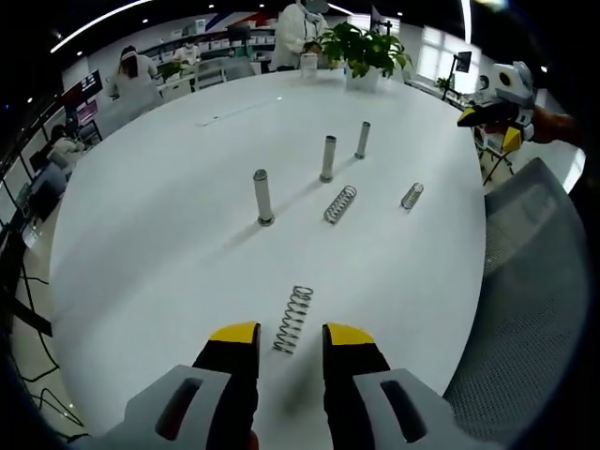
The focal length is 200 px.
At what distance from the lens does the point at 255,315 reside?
14.0 centimetres

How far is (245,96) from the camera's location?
52.3cm

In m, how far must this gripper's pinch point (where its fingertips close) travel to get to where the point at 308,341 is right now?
0.024

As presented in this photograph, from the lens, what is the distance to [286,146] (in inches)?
11.31

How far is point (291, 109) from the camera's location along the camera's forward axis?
1.352ft

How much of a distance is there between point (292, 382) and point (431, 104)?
1.293 m

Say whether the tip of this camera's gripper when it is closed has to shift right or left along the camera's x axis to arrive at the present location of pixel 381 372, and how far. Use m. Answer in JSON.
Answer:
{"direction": "right", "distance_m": 0.029}

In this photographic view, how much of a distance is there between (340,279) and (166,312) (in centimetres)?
15.3

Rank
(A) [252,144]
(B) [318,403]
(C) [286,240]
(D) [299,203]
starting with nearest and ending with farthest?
(B) [318,403] → (C) [286,240] → (D) [299,203] → (A) [252,144]

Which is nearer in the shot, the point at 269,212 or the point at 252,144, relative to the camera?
the point at 269,212

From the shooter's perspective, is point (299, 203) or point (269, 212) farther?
point (299, 203)

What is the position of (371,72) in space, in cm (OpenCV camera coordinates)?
(31.1, -65.5, 56.1)

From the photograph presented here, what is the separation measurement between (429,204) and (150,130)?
0.686 meters

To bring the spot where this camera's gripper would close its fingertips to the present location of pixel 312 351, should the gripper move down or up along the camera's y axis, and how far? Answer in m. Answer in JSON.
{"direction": "down", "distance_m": 0.025}

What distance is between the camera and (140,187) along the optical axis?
0.239m

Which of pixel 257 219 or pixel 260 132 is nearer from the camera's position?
pixel 257 219

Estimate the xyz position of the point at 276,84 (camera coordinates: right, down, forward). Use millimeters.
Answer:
(-77, -607, 639)

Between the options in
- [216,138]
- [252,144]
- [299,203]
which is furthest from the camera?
[216,138]

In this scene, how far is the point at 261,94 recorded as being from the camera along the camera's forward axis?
0.529 metres

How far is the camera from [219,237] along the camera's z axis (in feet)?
0.602

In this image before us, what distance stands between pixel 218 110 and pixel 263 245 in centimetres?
46.7

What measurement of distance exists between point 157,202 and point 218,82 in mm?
2836

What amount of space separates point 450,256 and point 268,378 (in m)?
0.214

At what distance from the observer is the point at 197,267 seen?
0.536ft

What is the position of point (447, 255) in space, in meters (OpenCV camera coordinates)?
(0.169, 0.024, 0.171)

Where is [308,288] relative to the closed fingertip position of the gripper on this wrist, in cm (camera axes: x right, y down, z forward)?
(0.8, -1.5, 3.9)

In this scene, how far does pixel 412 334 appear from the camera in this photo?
127mm
